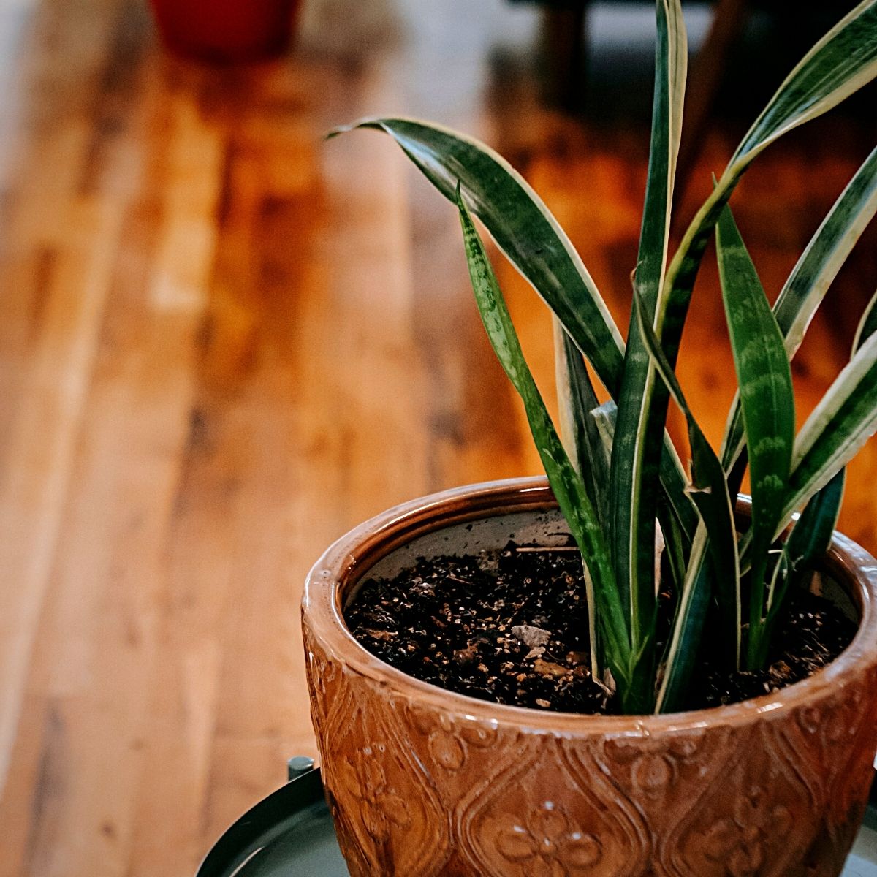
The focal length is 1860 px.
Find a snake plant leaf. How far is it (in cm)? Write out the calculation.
Pixel: (552, 455)
Edge pixels: (457, 199), (628, 680)
Span in the image = sqrt((628 - 457)^2 + (680 - 199)^2) = 510 px
True span ≈ 20.0 cm
Distance = focal length * true span / span in the image = 1860 * 20.0 / 510 = 72.9 cm
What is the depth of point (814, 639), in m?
0.805
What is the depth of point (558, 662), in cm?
79.8
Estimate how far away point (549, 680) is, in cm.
77.8
